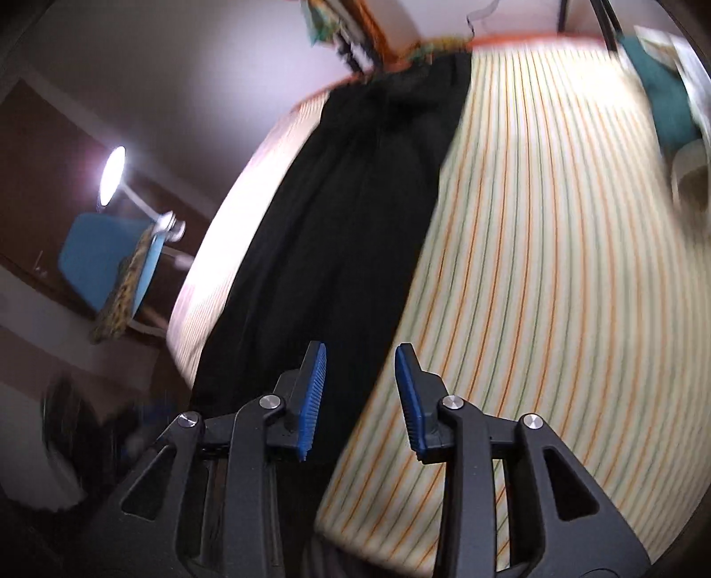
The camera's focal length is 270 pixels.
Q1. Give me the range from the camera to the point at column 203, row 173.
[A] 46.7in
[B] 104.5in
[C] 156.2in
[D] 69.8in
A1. A

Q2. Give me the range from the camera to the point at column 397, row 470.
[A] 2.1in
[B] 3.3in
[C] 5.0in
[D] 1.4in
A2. C

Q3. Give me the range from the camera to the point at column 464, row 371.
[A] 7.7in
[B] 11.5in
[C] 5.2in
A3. C

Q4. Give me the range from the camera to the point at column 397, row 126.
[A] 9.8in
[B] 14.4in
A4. A

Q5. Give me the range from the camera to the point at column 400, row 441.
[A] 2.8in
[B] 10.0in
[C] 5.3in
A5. C

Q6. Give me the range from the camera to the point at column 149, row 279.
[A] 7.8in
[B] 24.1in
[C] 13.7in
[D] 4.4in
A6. B

